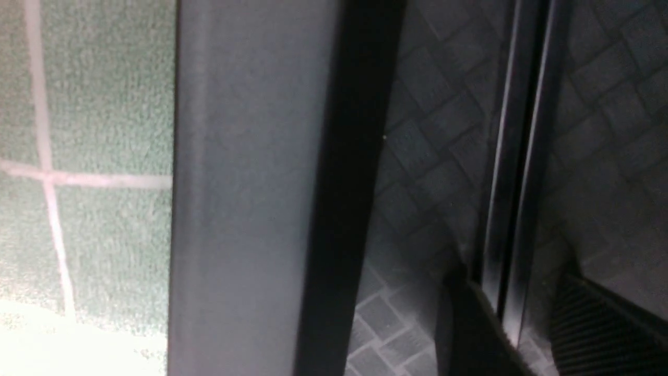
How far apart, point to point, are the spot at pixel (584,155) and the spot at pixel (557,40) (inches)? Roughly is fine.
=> around 1 inch
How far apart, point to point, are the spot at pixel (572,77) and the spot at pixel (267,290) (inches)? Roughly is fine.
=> around 3 inches
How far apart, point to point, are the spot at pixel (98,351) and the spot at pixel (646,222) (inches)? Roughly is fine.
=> around 6 inches
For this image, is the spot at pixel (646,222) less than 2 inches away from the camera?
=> no
